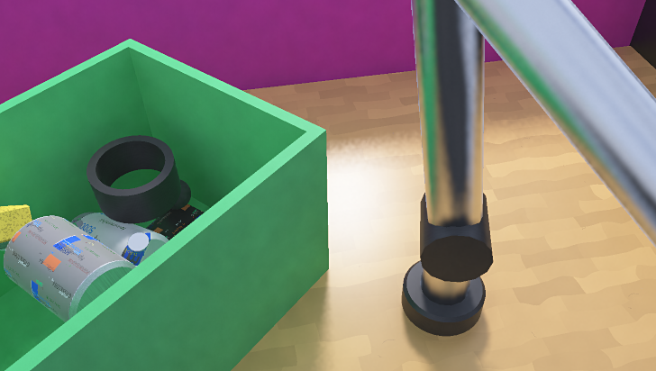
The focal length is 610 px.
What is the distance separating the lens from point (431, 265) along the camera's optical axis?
0.614 metres

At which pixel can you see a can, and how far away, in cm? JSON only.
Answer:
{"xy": [61, 265], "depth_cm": 54.0}

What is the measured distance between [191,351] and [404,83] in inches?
25.33

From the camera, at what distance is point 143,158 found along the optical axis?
2.434ft

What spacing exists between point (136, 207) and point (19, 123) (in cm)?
14.9

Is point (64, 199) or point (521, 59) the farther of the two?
point (64, 199)

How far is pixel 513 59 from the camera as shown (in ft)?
1.292

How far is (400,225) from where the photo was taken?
81.4 centimetres

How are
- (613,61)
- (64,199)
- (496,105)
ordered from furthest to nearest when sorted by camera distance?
(496,105), (64,199), (613,61)

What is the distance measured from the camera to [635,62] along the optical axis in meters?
1.104

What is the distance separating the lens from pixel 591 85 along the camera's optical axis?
1.195 ft

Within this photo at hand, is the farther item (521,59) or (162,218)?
(162,218)

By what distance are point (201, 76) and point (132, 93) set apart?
0.433 feet

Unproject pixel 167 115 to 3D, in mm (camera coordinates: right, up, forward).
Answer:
(-201, 87, 769)

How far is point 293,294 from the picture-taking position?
71.0cm

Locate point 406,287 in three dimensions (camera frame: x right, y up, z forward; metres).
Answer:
(0.091, -0.118, 0.696)

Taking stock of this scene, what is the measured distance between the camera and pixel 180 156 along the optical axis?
2.651 ft

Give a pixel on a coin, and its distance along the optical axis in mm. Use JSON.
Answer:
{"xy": [138, 241], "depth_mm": 649}

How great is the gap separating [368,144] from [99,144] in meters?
0.388
